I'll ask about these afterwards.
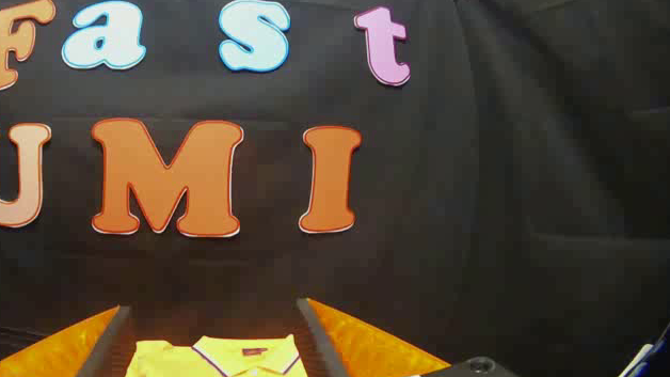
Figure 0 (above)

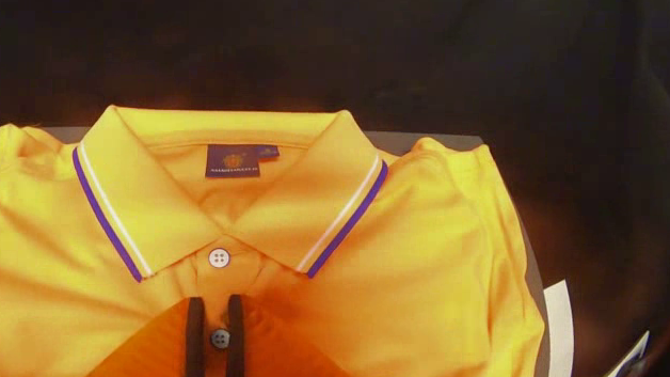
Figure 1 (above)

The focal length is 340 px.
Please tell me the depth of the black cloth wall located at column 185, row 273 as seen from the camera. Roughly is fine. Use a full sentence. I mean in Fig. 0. The depth of the black cloth wall located at column 185, row 273 is 0.78 m.
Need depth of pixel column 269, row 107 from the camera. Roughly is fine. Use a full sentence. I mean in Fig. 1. In camera coordinates, pixel column 269, row 107 has a depth of 0.64 m.
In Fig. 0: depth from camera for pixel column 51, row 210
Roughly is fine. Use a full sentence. Pixel column 51, row 210 has a depth from the camera of 0.63 m.
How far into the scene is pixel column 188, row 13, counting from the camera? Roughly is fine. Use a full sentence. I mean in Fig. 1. The distance from the camera to pixel column 188, row 13 is 0.42 m.
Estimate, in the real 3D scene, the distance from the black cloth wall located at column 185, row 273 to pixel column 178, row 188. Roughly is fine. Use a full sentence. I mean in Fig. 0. The distance from the black cloth wall located at column 185, row 273 to pixel column 178, row 188 is 0.25 m.
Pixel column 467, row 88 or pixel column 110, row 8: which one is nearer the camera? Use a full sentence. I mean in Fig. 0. Measured from the camera, the closer of pixel column 467, row 88 and pixel column 110, row 8 is pixel column 110, row 8.
